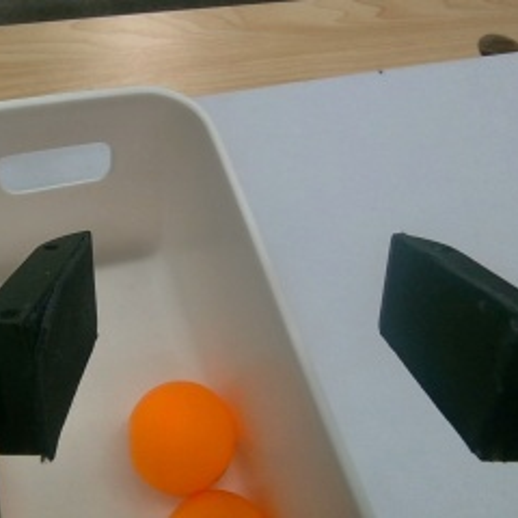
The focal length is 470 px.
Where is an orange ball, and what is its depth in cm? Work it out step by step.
Pixel: (180, 421)
Endpoints: (130, 439), (234, 439)
Apparent size = 234 - 130 = 104 px
True size ≈ 3.8 cm
Distance = focal length * true size / apparent size = 470 * 3.8 / 104 = 17.2 cm
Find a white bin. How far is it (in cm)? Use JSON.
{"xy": [193, 326], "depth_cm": 21.6}
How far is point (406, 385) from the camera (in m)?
0.225
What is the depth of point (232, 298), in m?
0.160
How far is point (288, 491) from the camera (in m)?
0.146
